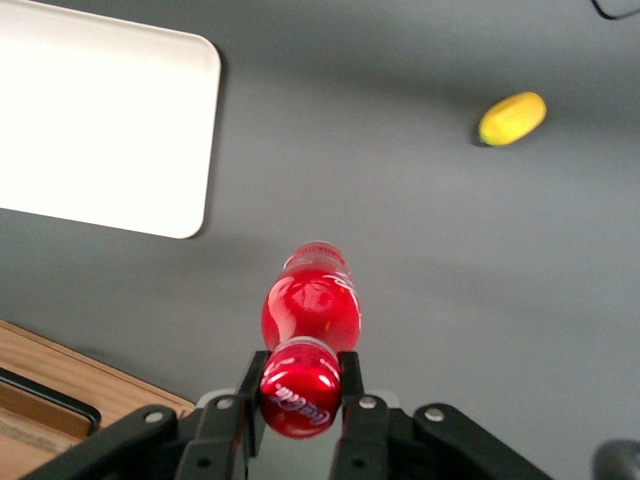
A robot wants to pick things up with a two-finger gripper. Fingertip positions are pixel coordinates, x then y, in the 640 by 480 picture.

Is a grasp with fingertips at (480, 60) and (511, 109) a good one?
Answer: No

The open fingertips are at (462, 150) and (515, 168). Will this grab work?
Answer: No

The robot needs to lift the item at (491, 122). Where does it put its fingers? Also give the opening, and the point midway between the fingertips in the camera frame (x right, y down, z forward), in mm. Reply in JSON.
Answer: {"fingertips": [[495, 98], [519, 141]], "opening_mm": 67, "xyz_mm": [241, -158, 504]}

